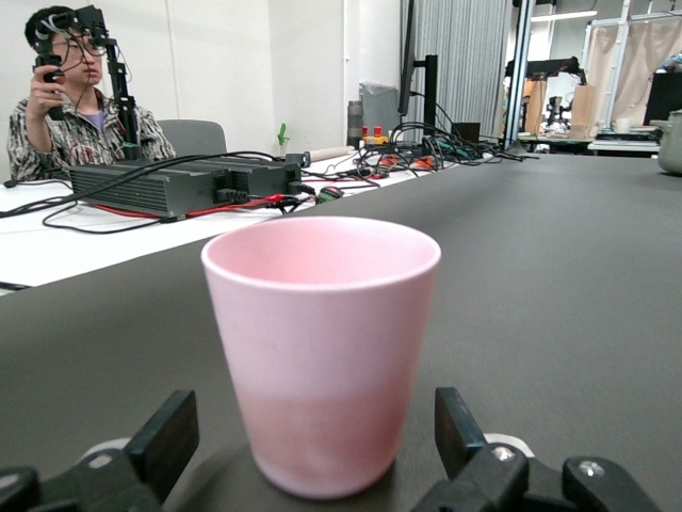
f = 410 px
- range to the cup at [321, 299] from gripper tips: 0.083 m
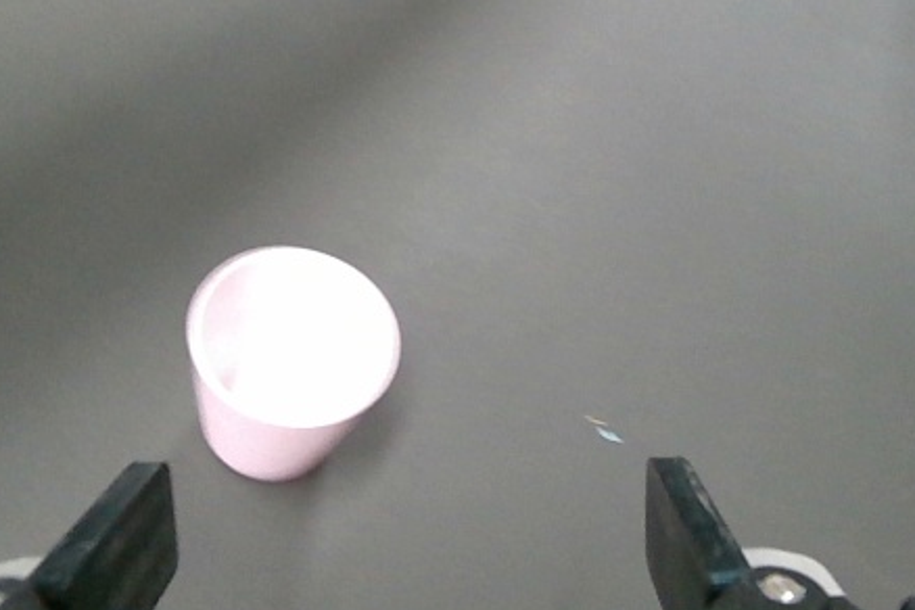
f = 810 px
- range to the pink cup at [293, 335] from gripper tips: 0.190 m
